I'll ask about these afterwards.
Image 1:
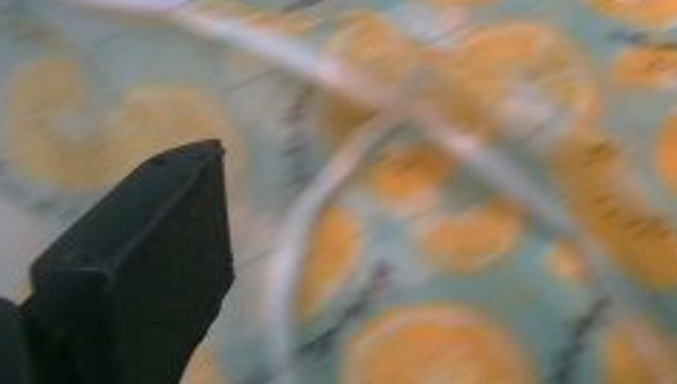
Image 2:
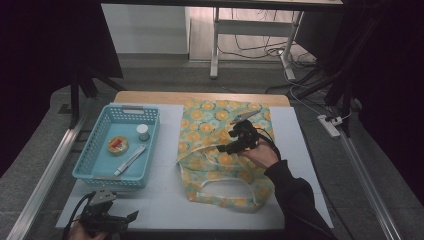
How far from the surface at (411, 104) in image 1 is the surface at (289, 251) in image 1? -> 6.1 cm.
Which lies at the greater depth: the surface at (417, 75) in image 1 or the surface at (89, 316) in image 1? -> The surface at (417, 75) in image 1.
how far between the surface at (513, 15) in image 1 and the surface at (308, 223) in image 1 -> 9.9 cm.
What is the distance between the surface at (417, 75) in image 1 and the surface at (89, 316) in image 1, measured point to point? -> 15.2 cm.
